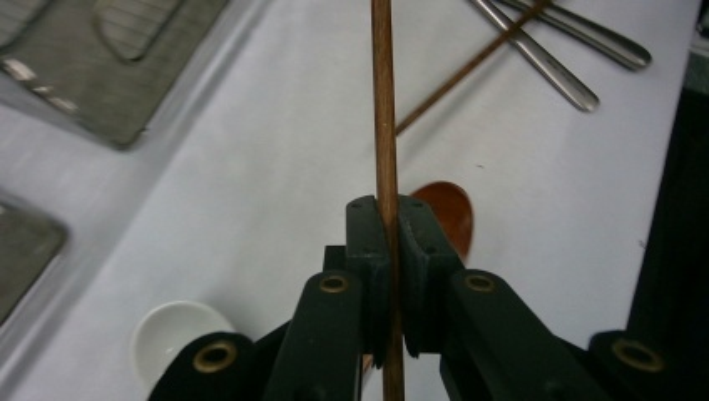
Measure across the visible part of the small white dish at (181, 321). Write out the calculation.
True span ≈ 3.7 cm
Edges: (132, 363), (209, 307)
Apparent span = √((209 − 132)² + (363 − 307)²) = 95 px
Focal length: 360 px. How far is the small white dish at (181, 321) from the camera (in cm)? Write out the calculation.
Distance from the camera = focal length × true span / apparent span = 360 × 3.7 / 95 = 14.0 cm
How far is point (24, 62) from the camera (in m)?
0.129
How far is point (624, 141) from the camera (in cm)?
19.7
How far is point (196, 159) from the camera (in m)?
0.194
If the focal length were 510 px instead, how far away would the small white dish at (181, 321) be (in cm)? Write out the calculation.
Distance from the camera = focal length × true span / apparent span = 510 × 3.7 / 95 = 19.9 cm
